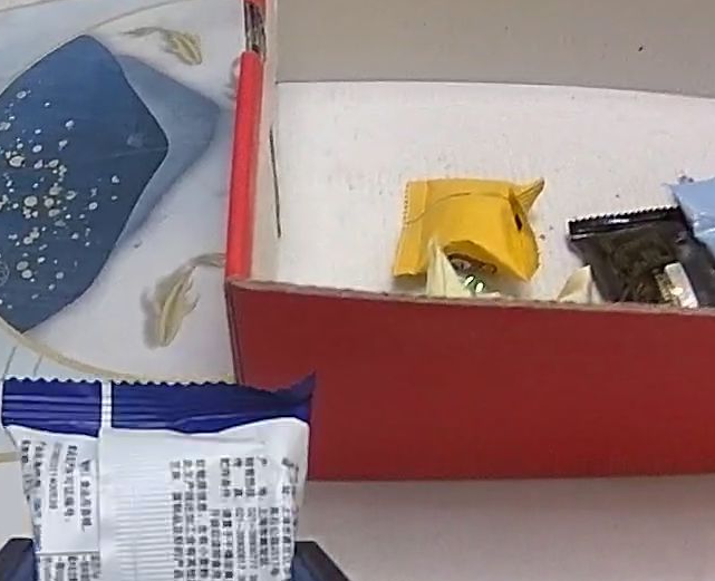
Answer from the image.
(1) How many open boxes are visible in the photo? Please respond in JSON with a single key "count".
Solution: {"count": 1}
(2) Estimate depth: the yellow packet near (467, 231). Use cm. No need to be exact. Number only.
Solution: 31
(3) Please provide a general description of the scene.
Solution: An open cardboard box with a pale interior holds several small wrapped packets. In the foreground, a printed blue-and-white packet is positioned outside the box, near the gripper. The surface to the left of the box bears a decorative pattern that includes blue shapes and fish.
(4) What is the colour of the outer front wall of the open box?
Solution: The outer front wall of the box is red.
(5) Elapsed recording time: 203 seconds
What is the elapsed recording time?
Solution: The elapsed recording time is 203 seconds.
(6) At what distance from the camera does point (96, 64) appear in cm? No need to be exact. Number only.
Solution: 40
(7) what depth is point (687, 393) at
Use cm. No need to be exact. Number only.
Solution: 22
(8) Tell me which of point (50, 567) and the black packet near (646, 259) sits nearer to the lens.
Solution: point (50, 567)
